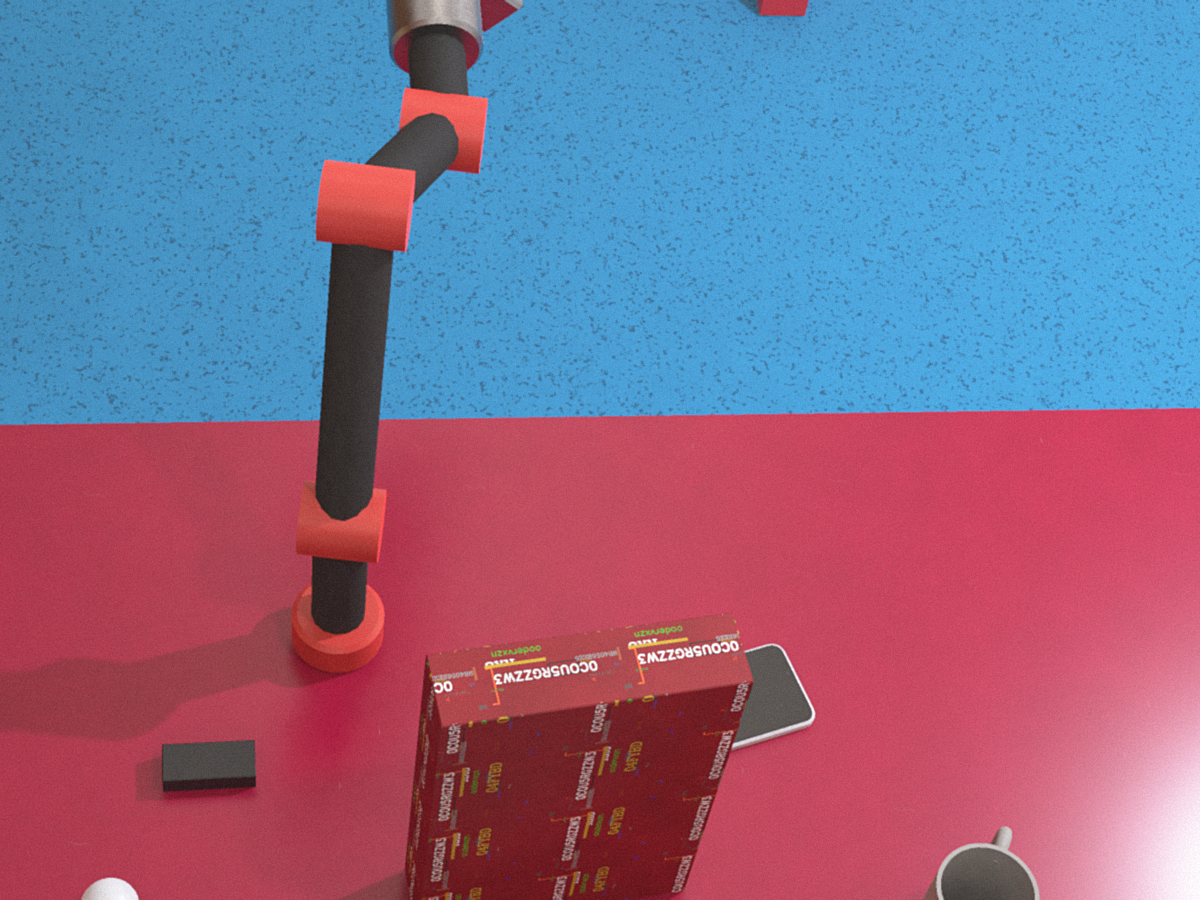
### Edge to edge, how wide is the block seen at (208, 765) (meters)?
0.03 m

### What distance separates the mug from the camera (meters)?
1.58 m

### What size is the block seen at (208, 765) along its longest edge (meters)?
0.07 m

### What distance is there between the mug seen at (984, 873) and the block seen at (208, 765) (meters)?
0.56 m

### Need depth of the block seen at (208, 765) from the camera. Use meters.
1.61 m

